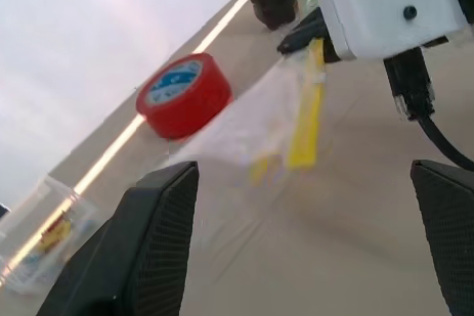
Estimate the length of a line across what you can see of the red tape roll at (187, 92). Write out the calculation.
Actual size ≈ 11.2 cm
Endpoints: (149, 124), (218, 67)
Size in pixels = √((218 − 149)² + (124 − 67)²) = 89 px
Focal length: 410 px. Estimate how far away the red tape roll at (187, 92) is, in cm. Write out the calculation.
Depth = focal length × actual size / size in pixels = 410 × 11.2 / 89 = 51.6 cm
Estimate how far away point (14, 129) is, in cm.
76.4
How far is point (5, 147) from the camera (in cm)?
76.3
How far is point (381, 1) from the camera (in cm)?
16.8
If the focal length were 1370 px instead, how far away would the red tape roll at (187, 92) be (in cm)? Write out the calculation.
Depth = focal length × actual size / size in pixels = 1370 × 11.2 / 89 = 172.4 cm
